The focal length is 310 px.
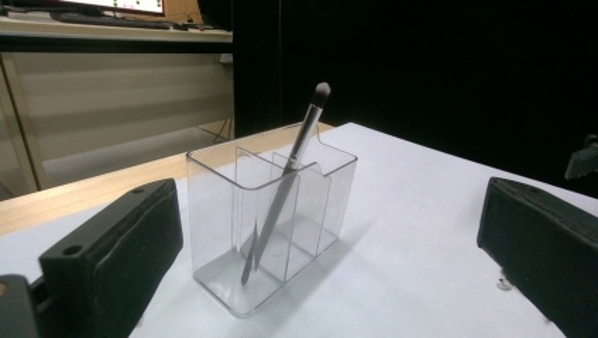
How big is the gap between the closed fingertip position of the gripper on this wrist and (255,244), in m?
0.09

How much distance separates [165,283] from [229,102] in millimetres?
1804

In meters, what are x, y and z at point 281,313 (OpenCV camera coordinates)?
(-0.012, 0.100, 0.212)

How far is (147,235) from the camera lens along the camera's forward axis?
70mm

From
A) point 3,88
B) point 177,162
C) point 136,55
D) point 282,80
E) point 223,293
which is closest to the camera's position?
point 223,293

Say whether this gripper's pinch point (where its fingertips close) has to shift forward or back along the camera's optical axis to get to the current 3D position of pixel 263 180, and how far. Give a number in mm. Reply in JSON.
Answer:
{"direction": "forward", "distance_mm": 97}

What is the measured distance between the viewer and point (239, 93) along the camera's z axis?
1.43 m

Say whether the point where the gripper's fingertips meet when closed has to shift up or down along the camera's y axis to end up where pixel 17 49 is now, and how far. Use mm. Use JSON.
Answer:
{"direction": "up", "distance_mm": 295}

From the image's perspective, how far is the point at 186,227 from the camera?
0.28 metres

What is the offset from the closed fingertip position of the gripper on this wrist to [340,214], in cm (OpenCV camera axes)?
(2.7, 3.3, 15.9)

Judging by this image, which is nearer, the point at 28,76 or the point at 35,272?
the point at 35,272

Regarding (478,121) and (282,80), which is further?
(282,80)

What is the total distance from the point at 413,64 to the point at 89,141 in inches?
54.55

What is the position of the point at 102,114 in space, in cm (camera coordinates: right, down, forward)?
(-85.4, -23.6, 131.8)

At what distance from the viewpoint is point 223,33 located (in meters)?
1.72

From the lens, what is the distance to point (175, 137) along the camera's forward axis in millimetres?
1993

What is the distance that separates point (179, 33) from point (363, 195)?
1.41 m

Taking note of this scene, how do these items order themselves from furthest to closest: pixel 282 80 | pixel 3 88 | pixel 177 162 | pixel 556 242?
pixel 282 80 > pixel 3 88 > pixel 177 162 > pixel 556 242

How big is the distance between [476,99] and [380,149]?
75.2 cm

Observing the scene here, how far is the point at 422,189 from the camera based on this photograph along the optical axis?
410 mm

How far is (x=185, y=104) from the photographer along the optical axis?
1.66 m

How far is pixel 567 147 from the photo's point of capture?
0.92 m

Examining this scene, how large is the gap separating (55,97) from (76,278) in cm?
144.6

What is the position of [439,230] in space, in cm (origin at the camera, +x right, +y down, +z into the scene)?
(15.1, 6.6, 32.8)

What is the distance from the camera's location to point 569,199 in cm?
43.5

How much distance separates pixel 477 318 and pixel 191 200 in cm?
22.8

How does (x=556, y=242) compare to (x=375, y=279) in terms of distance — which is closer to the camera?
(x=556, y=242)
